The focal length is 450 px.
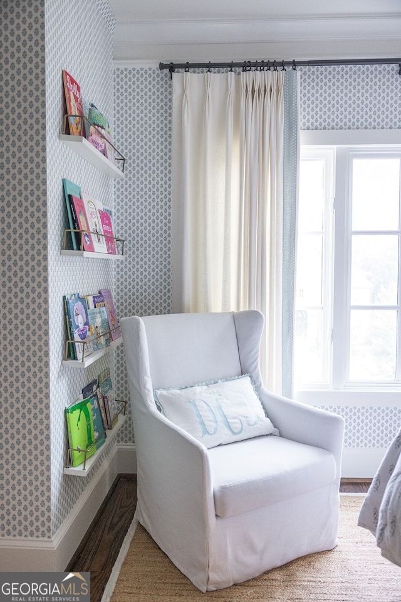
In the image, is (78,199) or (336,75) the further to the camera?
(336,75)

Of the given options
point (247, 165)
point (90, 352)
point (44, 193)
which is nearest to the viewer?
point (44, 193)

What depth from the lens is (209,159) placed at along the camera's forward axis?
2.68 meters

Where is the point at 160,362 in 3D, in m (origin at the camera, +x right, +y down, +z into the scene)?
(-0.20, 0.30, 2.24)

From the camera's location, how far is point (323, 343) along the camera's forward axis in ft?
9.55

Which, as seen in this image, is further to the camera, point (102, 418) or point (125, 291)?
point (125, 291)

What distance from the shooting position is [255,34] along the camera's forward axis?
2.68 metres

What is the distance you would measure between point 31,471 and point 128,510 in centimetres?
81

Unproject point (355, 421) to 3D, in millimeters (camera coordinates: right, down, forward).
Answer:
(966, 751, 2830)

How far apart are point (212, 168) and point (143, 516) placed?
193 centimetres

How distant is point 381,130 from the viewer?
2709mm

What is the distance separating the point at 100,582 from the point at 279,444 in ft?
3.07

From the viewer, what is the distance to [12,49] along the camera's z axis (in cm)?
170

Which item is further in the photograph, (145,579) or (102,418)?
(102,418)

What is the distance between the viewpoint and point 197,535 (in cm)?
174

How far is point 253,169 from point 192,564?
203cm

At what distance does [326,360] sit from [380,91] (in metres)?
1.67

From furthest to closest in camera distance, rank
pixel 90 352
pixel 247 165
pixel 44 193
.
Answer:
pixel 247 165 > pixel 90 352 > pixel 44 193

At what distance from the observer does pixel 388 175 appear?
111 inches

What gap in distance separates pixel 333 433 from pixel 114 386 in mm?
1400

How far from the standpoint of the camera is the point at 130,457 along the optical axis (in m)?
2.88

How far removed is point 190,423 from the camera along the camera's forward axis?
205 cm

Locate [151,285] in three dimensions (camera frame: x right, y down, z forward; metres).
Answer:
(-0.31, -0.10, 2.83)
